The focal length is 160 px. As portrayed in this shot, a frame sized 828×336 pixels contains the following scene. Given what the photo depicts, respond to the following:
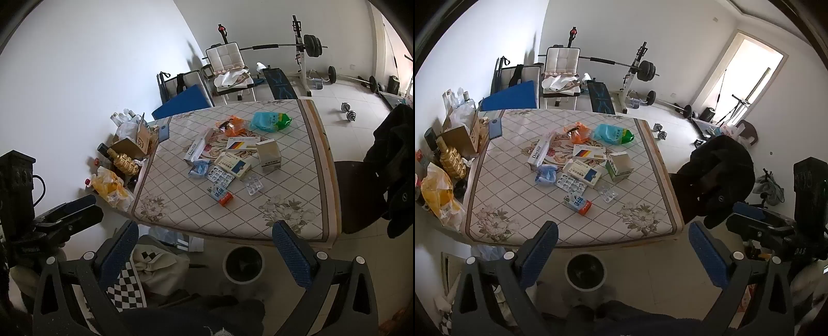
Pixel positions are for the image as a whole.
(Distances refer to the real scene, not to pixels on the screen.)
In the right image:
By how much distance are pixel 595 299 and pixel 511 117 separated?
1.291m

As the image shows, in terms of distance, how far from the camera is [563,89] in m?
1.433

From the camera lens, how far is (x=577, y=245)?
478mm

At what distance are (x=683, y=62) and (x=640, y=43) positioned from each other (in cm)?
90.1

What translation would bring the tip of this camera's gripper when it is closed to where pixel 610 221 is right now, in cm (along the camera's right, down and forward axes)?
(-4.3, 12.4, 41.8)

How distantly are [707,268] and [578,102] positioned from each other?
7.891 feet

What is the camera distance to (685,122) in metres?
2.879

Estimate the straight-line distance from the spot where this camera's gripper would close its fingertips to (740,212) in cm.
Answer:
20.1

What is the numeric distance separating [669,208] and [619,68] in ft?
7.907

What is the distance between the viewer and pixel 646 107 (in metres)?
2.636

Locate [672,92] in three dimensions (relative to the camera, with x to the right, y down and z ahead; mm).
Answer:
(987, -1668, 2751)

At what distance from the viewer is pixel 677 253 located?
129.5 centimetres

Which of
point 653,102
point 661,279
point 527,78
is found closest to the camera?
point 527,78

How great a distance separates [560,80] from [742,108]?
12.631 ft

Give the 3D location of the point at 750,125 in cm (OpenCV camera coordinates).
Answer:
(190.0, -75.2, 170.3)

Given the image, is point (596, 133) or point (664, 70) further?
point (664, 70)

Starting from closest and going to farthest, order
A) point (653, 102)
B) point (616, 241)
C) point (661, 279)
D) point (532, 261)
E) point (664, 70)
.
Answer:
point (532, 261) < point (616, 241) < point (661, 279) < point (664, 70) < point (653, 102)

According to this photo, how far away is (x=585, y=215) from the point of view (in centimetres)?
53.3

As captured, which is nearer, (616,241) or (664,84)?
(616,241)

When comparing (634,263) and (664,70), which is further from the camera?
(664,70)

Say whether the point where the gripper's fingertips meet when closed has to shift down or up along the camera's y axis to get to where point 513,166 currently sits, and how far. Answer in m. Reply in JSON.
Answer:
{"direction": "up", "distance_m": 0.072}

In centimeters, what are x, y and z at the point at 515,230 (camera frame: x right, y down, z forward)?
(-35.2, 17.7, 41.4)

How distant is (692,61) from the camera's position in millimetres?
2143

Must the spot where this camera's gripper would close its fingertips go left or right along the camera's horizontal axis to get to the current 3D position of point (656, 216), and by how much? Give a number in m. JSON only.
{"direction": "right", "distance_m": 0.135}

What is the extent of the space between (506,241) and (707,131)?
3.455m

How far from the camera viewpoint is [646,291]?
3.369 feet

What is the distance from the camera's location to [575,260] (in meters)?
0.856
